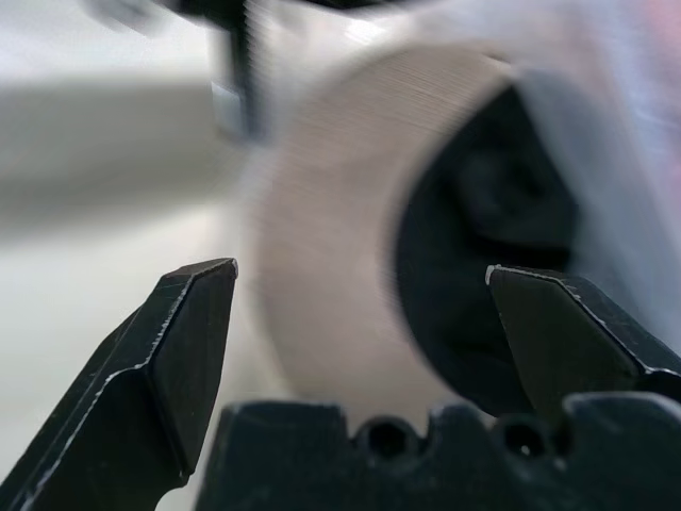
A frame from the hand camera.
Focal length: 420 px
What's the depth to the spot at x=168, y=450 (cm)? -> 6.6 cm
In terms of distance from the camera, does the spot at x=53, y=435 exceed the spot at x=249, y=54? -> no
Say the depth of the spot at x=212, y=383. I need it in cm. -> 8.0 cm
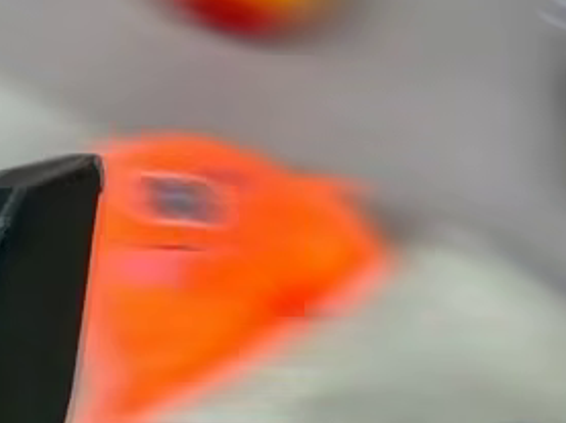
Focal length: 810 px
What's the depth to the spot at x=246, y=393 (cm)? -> 20.9 cm
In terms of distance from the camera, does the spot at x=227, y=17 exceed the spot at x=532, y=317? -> yes
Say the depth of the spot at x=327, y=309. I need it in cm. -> 22.2 cm
